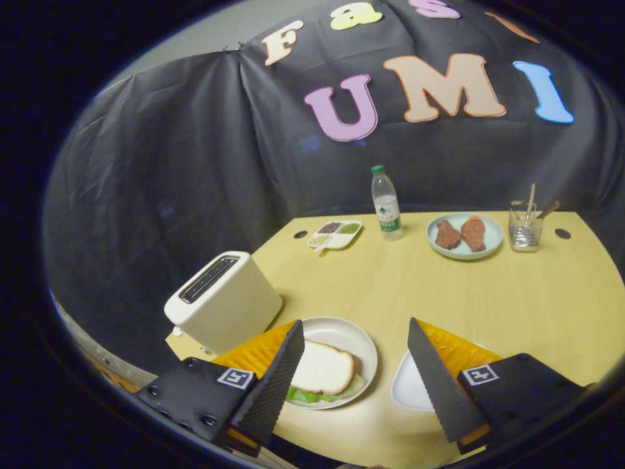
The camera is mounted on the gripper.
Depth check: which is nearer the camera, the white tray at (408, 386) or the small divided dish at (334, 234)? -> The white tray sits closer.
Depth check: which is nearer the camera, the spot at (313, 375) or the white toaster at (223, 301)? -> The spot at (313, 375) sits closer.
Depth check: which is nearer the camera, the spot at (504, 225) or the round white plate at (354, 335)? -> The round white plate at (354, 335) sits closer.
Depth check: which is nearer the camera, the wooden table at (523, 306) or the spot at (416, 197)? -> The wooden table at (523, 306) sits closer.
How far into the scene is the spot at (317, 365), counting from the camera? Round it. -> Somewhere near 26 centimetres.
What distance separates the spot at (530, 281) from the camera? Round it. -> 25 centimetres.
